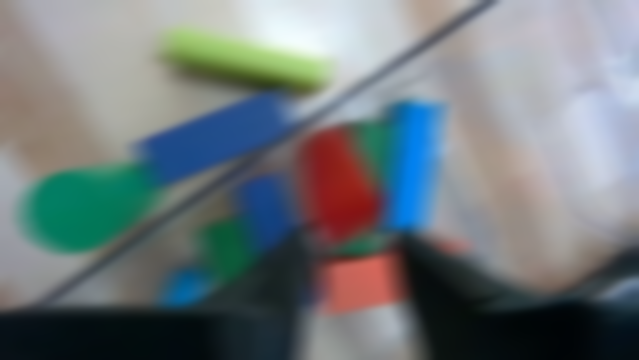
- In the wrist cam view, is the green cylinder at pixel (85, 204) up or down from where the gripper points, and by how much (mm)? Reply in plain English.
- 9 mm up.
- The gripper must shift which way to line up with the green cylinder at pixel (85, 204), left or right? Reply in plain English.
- Looks like left.
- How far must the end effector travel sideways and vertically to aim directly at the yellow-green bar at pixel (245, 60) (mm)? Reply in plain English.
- Jog 49 mm to the left and 55 mm up.
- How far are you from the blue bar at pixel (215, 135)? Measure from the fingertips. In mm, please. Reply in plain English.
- Approximately 94 mm.
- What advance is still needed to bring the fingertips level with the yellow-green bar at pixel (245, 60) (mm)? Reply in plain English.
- Estimated 68 mm.
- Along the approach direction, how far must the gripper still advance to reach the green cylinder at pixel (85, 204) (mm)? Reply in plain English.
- 7 mm or so.
